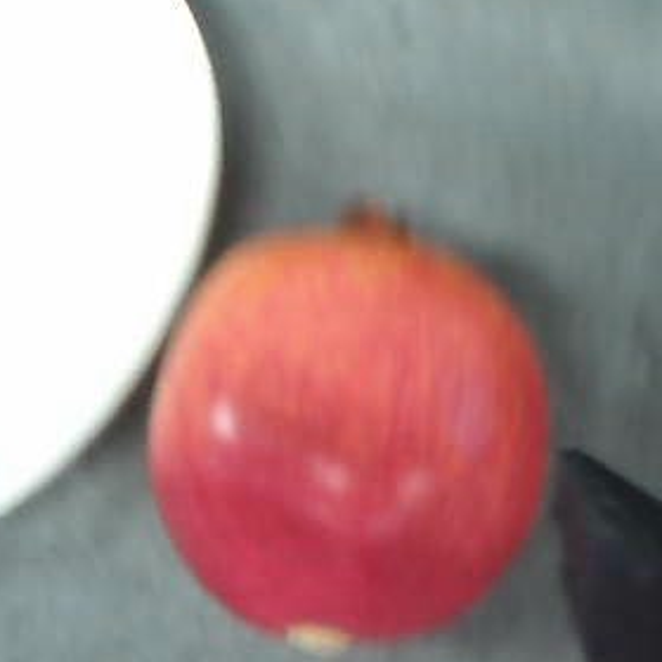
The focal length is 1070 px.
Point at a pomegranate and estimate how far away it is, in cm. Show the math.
Pixel: (348, 407)
Edge pixels: (244, 618), (450, 254)
Span in pixels = √((450 - 244)² + (618 - 254)²) = 418 px
True span ≈ 7.7 cm
Depth = focal length × true span / span in pixels = 1070 × 7.7 / 418 = 19.7 cm
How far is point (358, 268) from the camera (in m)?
0.20
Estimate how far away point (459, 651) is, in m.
0.23
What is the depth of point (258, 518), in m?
0.18
